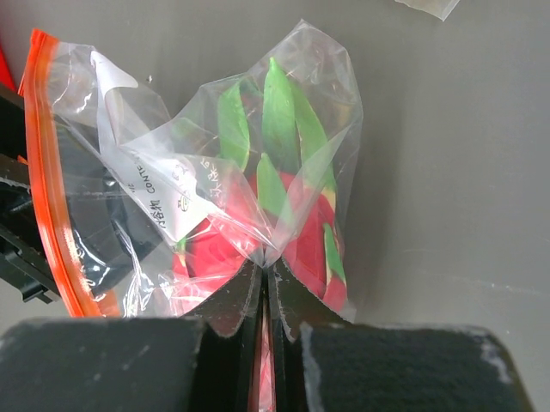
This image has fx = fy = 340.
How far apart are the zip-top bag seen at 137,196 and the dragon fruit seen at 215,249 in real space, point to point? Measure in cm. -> Close to 5 cm.
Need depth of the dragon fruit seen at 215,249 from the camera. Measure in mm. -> Roughly 154 mm from the viewpoint.
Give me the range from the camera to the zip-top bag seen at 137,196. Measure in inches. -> 6 in from the camera.
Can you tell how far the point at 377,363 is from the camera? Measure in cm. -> I'd say 3 cm.
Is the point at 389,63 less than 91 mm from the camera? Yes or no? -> no
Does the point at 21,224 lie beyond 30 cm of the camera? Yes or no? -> no
